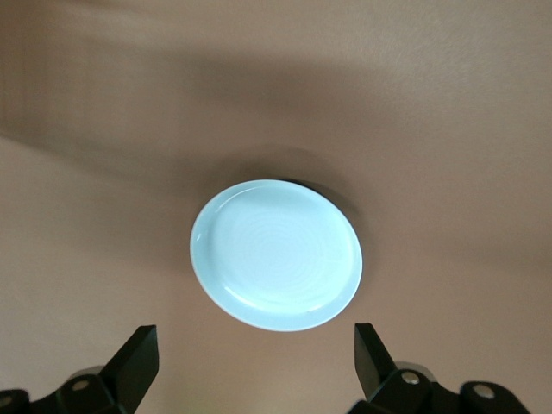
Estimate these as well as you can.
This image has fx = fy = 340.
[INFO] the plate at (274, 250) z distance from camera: 36.2 centimeters
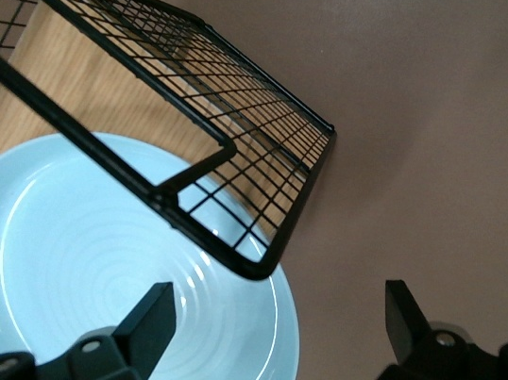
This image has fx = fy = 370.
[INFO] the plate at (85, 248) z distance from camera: 18.6 centimeters
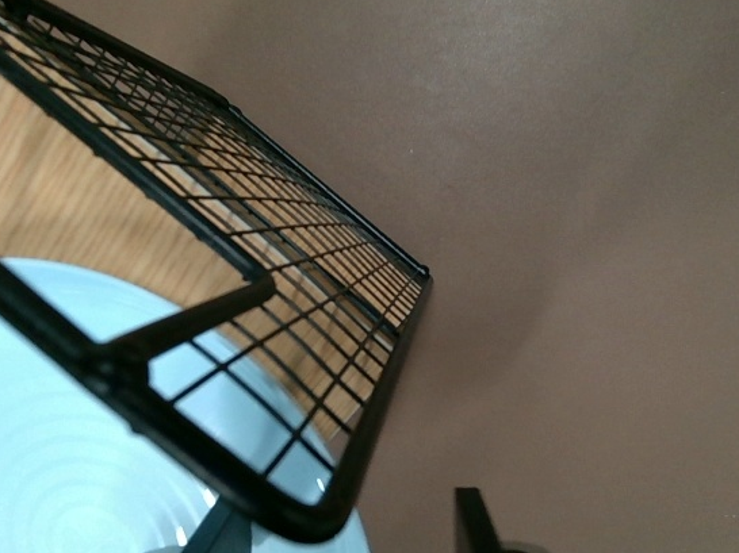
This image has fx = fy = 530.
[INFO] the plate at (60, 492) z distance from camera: 15.9 centimeters
